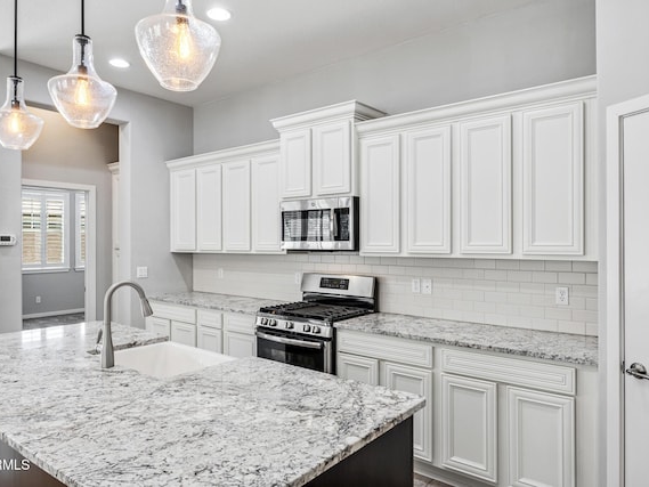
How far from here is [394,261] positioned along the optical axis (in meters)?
3.65

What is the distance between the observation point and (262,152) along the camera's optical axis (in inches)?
165

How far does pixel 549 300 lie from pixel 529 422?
835 mm

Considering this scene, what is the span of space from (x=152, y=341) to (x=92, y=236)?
450cm

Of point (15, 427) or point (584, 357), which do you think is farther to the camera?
point (584, 357)

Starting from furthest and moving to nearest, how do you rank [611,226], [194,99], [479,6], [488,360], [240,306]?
[194,99], [240,306], [479,6], [488,360], [611,226]

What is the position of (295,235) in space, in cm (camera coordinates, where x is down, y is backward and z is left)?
(-7, -379, 24)

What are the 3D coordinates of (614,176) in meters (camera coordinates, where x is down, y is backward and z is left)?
(-0.31, -2.14, -1.33)

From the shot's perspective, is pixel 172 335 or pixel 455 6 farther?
pixel 172 335

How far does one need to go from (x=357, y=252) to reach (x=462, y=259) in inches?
33.0

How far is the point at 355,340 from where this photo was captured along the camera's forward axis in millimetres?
3157

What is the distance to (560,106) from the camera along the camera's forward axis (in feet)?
8.64

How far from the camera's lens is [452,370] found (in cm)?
273

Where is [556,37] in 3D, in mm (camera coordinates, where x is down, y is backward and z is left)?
(-1327, -2978, -1486)

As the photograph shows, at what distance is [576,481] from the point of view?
7.73ft

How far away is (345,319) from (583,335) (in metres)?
1.51

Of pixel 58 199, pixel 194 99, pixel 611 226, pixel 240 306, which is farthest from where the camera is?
pixel 58 199

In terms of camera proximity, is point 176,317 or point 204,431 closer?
point 204,431

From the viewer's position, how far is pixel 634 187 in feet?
6.76

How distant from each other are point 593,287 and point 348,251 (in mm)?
1666

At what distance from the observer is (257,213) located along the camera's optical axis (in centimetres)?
423

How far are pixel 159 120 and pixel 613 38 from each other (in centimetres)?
429

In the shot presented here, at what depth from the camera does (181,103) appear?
5.20m
